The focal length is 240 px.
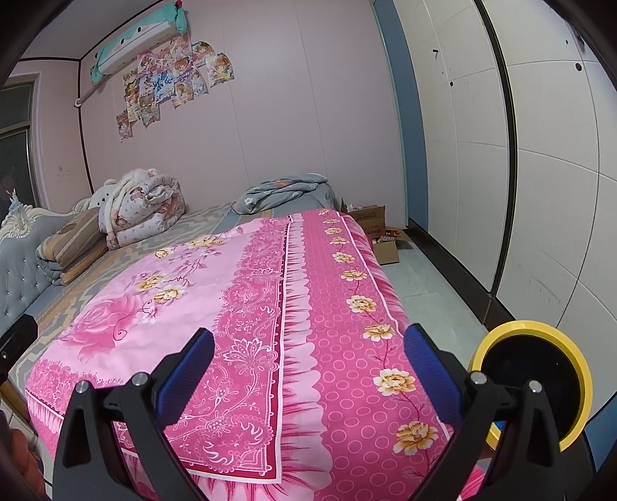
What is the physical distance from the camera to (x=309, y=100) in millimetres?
1430

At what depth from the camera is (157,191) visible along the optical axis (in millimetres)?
1365

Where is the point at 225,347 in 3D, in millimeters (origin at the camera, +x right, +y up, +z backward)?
(-133, -135, -344)

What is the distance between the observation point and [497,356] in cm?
31.3

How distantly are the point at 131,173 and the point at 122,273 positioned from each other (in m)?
1.093

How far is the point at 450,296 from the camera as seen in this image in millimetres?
1164

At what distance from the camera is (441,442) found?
0.530 ft

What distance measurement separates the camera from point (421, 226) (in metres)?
1.580

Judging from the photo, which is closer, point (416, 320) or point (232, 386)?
point (232, 386)

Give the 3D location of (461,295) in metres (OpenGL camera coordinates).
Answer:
(0.848, -0.182, -1.117)

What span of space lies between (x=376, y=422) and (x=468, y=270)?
1126 mm

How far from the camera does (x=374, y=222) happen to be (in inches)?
61.69

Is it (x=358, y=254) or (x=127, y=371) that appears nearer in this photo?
(x=127, y=371)

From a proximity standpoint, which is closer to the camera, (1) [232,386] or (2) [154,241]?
(1) [232,386]

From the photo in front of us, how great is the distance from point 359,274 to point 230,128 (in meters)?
1.631

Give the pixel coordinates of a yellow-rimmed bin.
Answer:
(540, 378)

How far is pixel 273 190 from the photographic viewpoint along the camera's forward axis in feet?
4.310

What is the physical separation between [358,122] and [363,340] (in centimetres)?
167.5

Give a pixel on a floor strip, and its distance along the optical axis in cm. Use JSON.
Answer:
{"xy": [435, 292], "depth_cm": 122.7}
